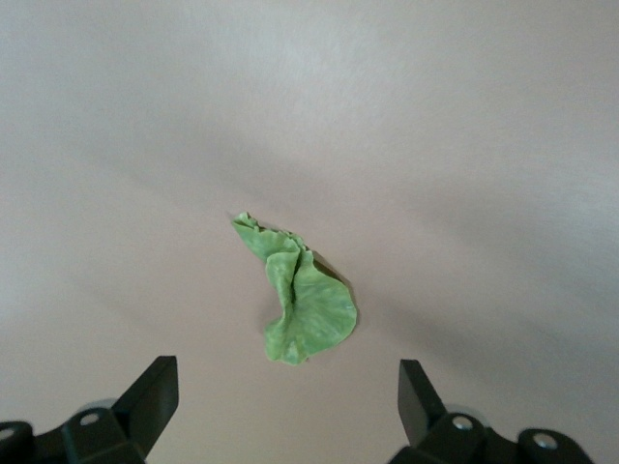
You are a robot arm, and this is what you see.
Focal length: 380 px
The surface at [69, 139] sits 37.4 centimetres from the camera.
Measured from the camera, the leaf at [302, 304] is 33.8 centimetres away.
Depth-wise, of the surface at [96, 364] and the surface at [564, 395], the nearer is the surface at [564, 395].
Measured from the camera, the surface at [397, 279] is 31.7 centimetres away.
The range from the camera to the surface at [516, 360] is 30.6 centimetres.
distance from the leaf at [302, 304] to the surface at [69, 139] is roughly 28.7 centimetres
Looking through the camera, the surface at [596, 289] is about 27.7 centimetres away.
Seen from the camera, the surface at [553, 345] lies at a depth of 29.5 centimetres.
